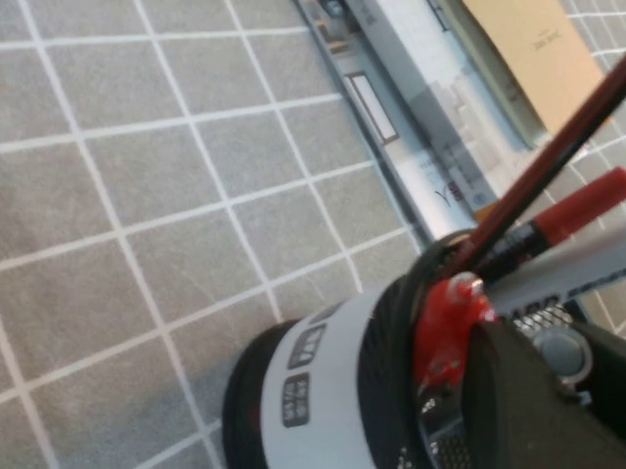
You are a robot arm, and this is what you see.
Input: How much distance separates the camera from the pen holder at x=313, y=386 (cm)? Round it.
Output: About 17 cm from the camera.
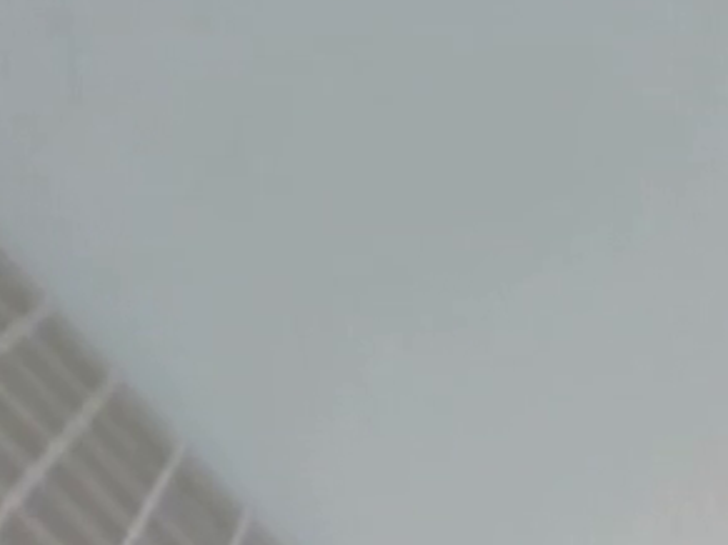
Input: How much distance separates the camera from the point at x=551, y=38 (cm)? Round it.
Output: About 69 cm from the camera.
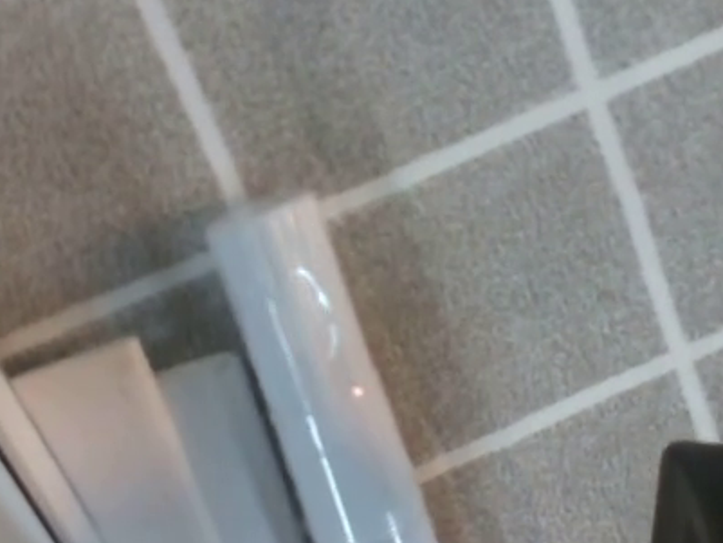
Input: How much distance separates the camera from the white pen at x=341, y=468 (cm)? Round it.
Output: About 14 cm from the camera.
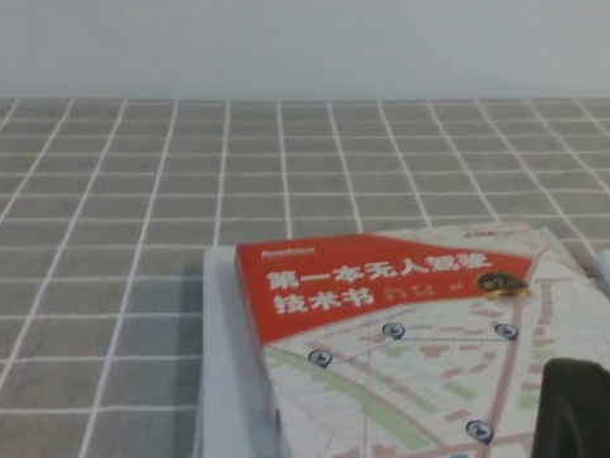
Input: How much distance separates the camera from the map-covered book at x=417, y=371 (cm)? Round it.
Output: About 33 cm from the camera.
